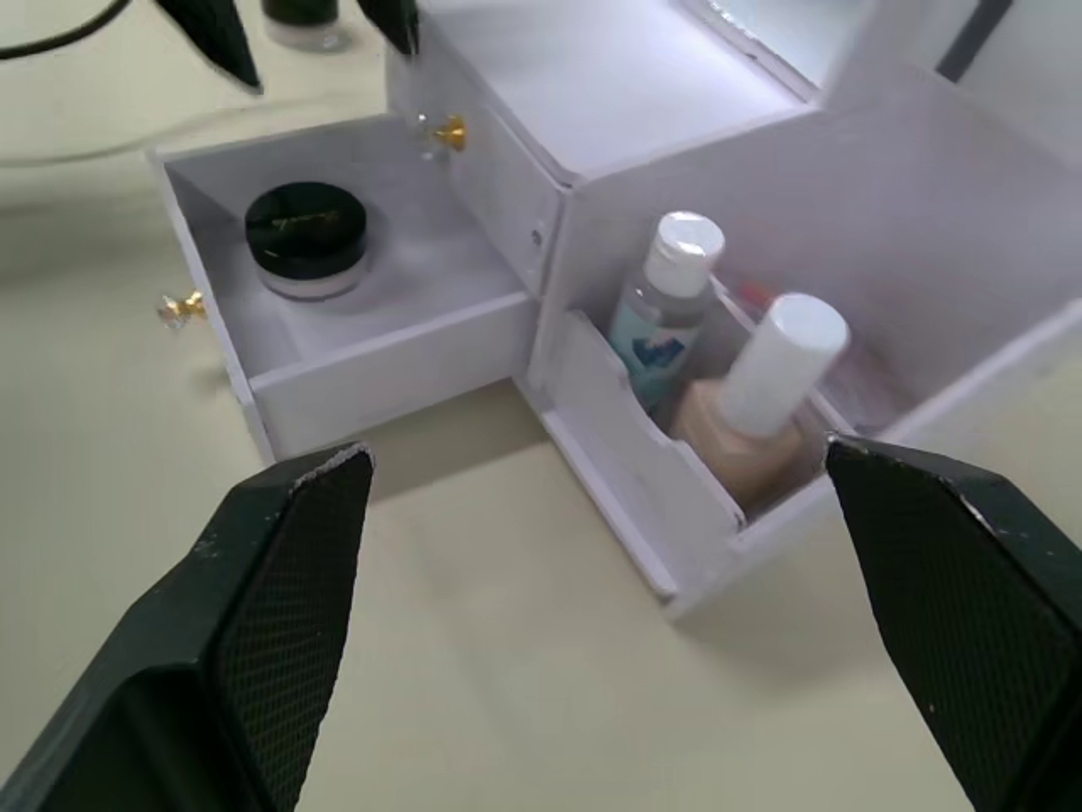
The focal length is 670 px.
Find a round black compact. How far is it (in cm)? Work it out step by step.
Location: (306, 229)
Endpoints: (247, 241), (366, 241)
Apparent size = 366 - 247 = 119 px
Physical size ~ 5.0 cm
Depth = focal length * physical size / apparent size = 670 * 5.0 / 119 = 28.2 cm
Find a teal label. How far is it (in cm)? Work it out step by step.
Location: (651, 351)
Endpoints: (609, 336), (679, 371)
Apparent size = sqrt((679 - 609)**2 + (371 - 336)**2) = 78 px
Physical size ~ 2.9 cm
Depth = focal length * physical size / apparent size = 670 * 2.9 / 78 = 24.9 cm
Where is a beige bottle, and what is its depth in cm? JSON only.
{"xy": [737, 423], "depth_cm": 22.2}
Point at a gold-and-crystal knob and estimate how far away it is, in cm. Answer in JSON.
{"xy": [174, 312], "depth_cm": 27.1}
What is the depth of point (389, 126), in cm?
33.2
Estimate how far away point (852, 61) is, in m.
0.245
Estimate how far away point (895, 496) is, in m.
0.085
